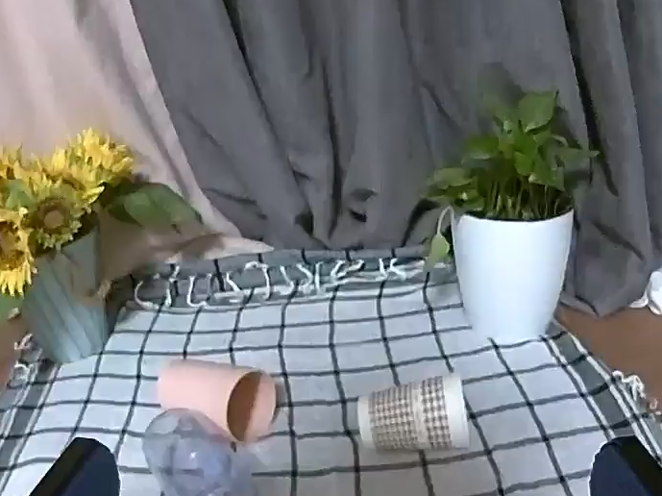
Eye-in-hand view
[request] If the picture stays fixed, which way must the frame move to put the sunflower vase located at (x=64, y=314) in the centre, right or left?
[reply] left
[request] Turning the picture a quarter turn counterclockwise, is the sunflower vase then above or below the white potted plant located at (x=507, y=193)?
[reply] below
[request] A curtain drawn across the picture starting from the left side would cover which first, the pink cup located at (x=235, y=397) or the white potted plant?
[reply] the pink cup
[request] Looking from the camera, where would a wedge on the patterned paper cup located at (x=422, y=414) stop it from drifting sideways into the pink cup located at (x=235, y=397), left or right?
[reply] left
